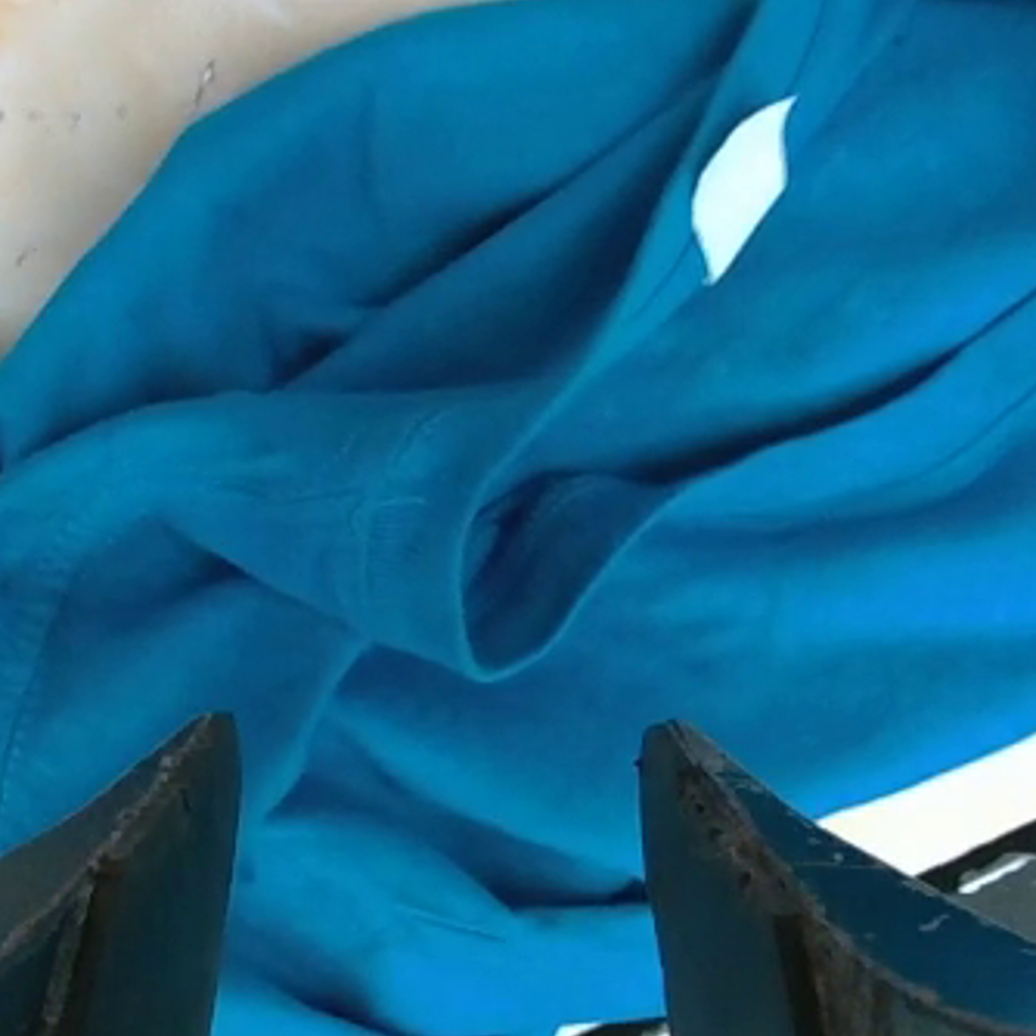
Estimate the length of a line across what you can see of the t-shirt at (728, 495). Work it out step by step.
True size ≈ 16.7 cm
Endpoints: (427, 16), (909, 783)
Size in pixels = √((909 - 427)² + (783 - 16)²) = 906 px
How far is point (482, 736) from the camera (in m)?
0.22
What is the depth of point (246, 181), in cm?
19.7
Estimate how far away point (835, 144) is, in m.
0.23
